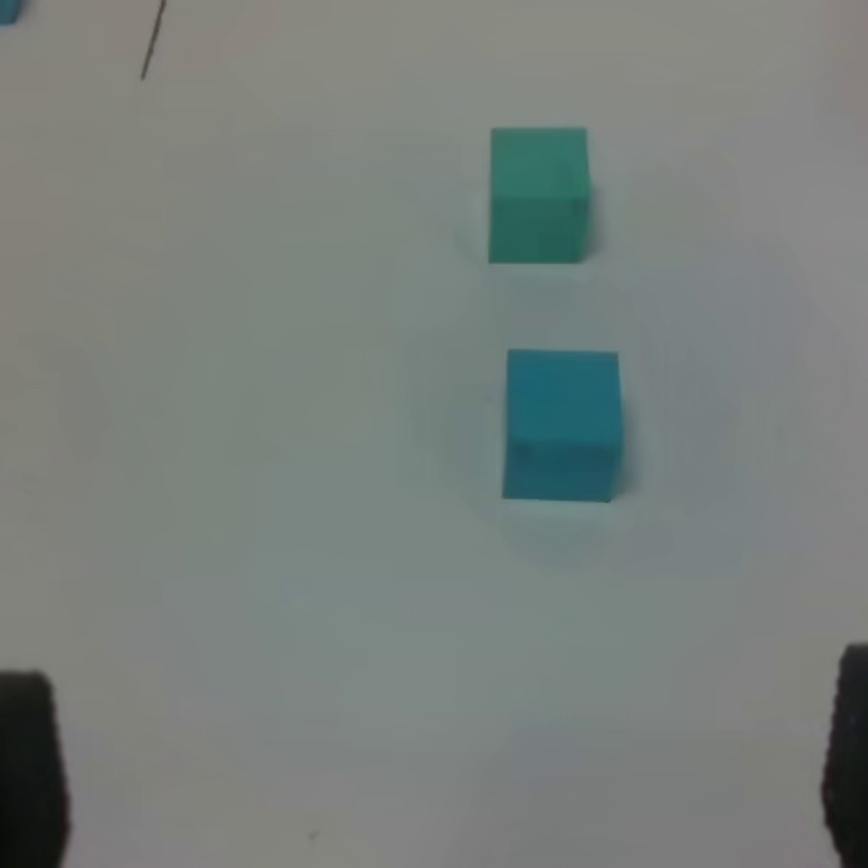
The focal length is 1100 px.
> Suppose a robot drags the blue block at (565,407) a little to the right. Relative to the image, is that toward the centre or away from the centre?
Away from the centre.
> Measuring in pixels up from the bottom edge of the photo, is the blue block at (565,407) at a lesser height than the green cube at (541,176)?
Yes.
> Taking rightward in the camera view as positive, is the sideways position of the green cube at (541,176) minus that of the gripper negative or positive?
Positive.
